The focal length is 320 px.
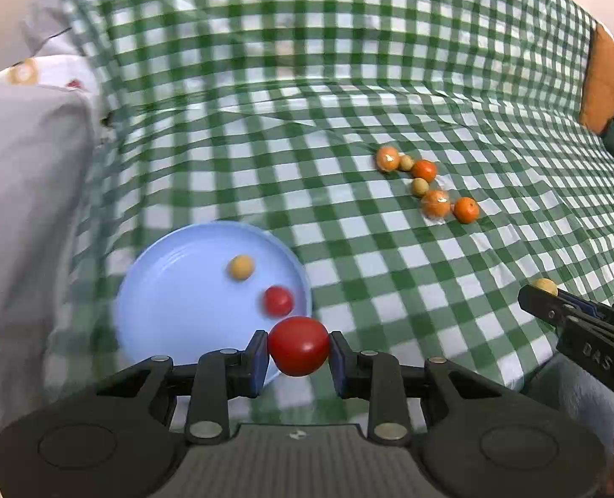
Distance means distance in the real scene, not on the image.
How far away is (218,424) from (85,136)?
20.82 inches

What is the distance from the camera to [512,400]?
61mm

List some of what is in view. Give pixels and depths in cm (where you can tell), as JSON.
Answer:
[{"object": "small yellow fruit", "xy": [240, 266], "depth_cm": 32.5}, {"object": "orange cushion", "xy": [605, 86]}, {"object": "grey cushion", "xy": [17, 217]}, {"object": "red tomato", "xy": [298, 346], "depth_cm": 13.1}, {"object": "pale blue plate", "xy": [170, 293], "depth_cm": 31.4}]

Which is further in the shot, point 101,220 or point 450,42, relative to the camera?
point 450,42

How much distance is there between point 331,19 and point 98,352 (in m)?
0.666

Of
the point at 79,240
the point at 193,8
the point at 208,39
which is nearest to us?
the point at 79,240

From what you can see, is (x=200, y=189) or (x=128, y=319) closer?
(x=128, y=319)

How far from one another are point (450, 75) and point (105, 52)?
0.745 meters

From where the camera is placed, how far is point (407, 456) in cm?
4.9

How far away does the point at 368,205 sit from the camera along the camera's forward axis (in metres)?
0.421

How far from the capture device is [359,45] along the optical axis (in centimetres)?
55.4

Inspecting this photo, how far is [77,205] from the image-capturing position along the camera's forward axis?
363mm

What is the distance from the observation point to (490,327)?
0.324 metres

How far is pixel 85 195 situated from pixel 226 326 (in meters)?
0.294

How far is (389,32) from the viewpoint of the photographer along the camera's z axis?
1.769ft

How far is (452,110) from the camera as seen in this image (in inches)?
22.80

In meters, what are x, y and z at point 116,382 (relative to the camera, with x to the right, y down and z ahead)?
(-0.055, 0.038, 0.072)

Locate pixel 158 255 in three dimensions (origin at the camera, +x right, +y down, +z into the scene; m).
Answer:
(-0.167, 0.006, 0.326)
